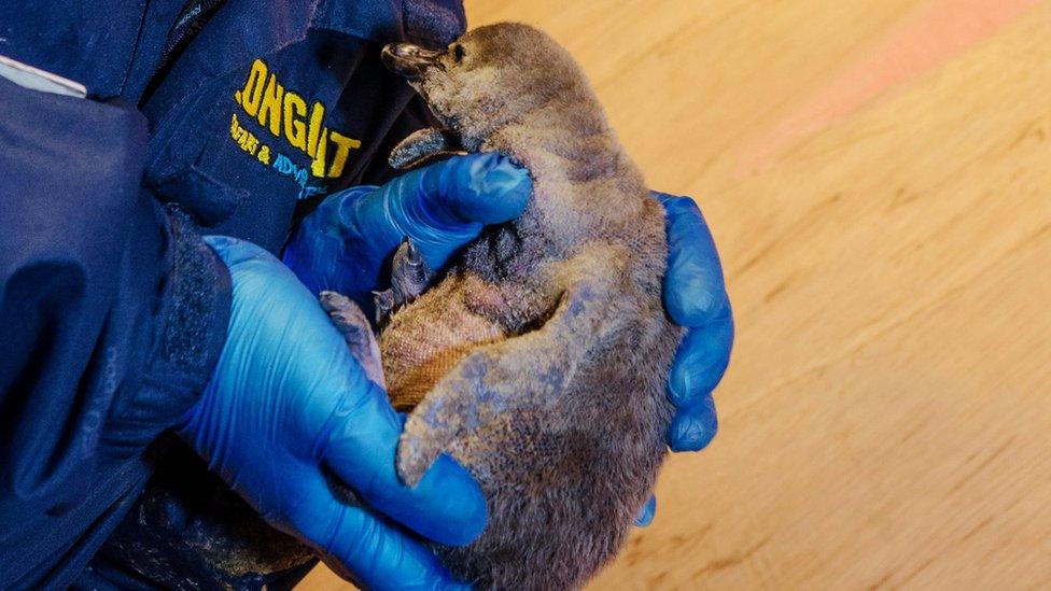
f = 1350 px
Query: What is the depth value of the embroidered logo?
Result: 471mm from the camera.
